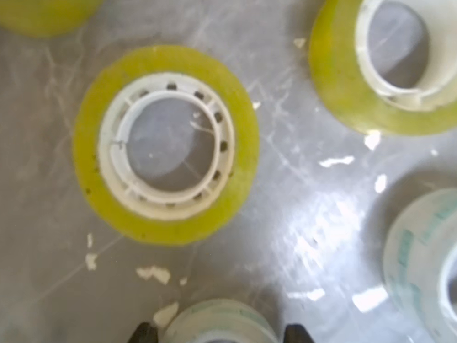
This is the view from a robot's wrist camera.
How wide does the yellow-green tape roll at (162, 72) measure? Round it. 5 cm.
